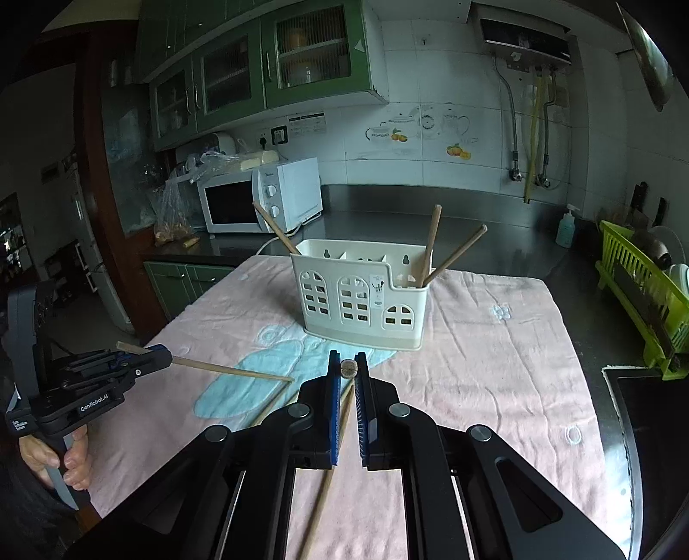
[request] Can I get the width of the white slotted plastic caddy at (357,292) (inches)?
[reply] 7.3
